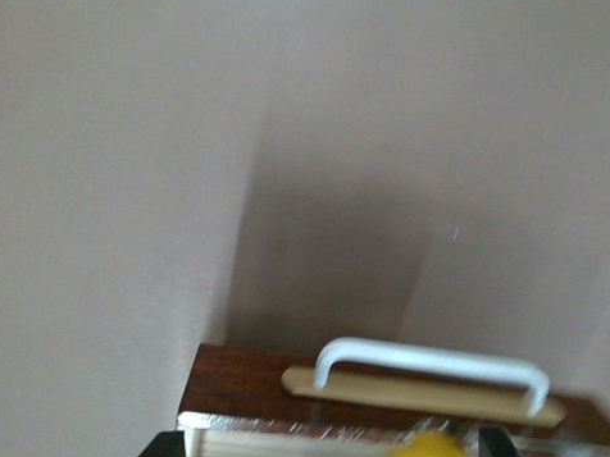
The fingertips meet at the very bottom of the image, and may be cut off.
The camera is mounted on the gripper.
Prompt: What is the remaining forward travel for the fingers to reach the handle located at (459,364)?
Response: 18.0cm

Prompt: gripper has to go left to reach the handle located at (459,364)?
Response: no

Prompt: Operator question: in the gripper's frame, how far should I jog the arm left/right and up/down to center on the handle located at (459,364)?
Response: right 7.7cm; down 3.7cm

